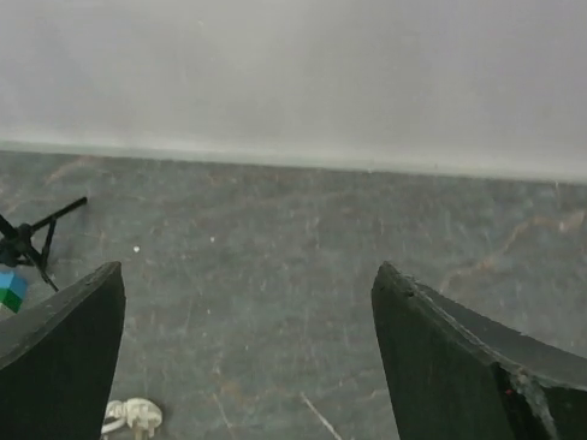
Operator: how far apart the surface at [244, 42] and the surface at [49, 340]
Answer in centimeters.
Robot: Roughly 53.2 cm in a straight line.
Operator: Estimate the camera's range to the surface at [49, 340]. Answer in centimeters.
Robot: Approximately 9.2 cm.
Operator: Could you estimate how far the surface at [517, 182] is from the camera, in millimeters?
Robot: The surface at [517, 182] sits about 626 mm away.
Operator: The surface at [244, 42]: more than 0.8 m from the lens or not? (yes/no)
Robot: No
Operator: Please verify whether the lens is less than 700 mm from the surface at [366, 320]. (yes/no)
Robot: Yes
